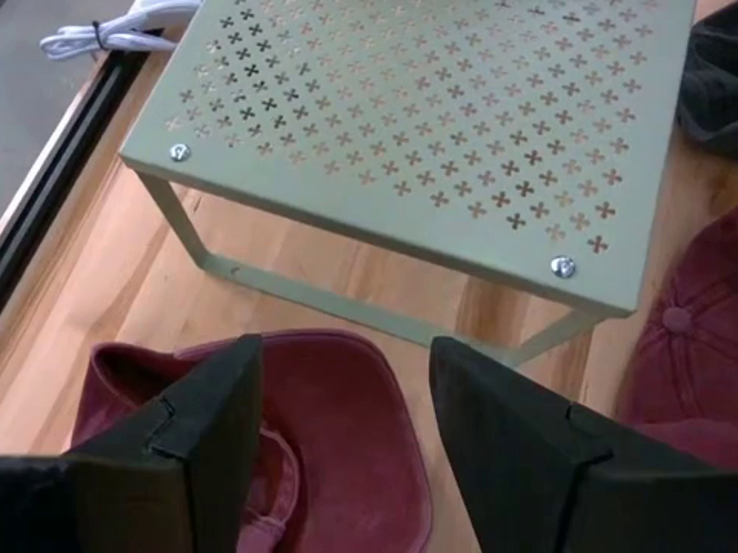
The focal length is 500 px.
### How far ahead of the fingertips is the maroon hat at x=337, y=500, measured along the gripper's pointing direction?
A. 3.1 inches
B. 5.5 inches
B. 5.5 inches

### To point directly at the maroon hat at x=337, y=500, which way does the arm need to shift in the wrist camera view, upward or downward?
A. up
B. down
B. down

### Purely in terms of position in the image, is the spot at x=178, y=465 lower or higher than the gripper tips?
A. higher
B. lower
B. lower

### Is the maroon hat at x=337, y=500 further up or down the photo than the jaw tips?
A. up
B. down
B. down

